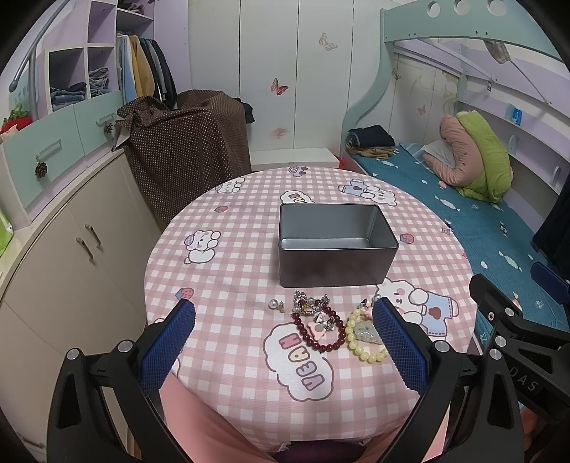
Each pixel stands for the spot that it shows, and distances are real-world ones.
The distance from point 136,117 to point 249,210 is 84.4 cm.
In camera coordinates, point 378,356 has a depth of 20.4 cm.
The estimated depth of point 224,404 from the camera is 16.8 cm.
